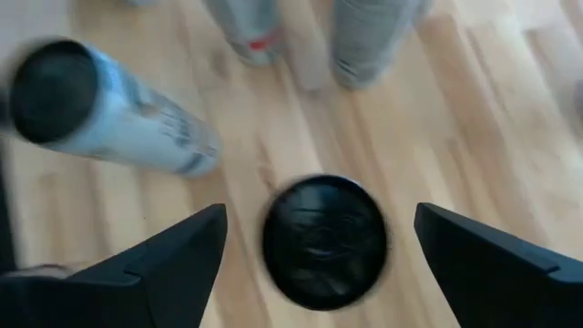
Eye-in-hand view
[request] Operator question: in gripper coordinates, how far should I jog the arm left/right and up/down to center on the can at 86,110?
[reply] The in-plane displacement from the gripper axis to the can at 86,110 amounts to 112 mm left and 30 mm up.
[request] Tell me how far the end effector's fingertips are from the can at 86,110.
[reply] The fingertips are 124 mm from the can at 86,110.
